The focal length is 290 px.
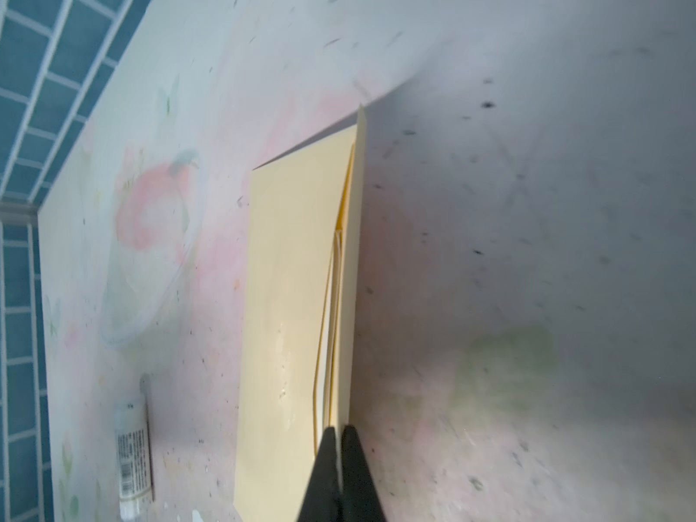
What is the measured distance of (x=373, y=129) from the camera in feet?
0.501

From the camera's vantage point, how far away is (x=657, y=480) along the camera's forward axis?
92 mm

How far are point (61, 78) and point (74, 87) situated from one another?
0.053ft

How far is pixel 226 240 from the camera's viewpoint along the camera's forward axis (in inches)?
8.60

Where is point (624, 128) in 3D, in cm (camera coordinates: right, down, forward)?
(9.0, -4.0, 10.1)

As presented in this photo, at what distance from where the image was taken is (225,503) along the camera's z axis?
0.208 metres

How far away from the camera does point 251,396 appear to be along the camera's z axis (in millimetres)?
192

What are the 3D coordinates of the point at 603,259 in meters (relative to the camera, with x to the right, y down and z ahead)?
(0.085, 0.000, 0.102)

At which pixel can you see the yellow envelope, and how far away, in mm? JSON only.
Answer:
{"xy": [286, 293], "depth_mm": 172}

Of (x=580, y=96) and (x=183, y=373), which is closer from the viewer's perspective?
(x=580, y=96)

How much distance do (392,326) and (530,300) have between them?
0.057 metres

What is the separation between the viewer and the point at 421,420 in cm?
13.2

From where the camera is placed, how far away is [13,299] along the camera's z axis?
544 mm

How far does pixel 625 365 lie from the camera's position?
0.320 feet

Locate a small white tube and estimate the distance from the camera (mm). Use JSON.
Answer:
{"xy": [133, 456], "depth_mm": 258}

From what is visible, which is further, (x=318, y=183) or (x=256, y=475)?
(x=256, y=475)

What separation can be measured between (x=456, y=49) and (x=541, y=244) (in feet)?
0.280

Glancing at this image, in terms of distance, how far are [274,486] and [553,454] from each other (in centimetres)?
14.9

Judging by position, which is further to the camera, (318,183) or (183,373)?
(183,373)
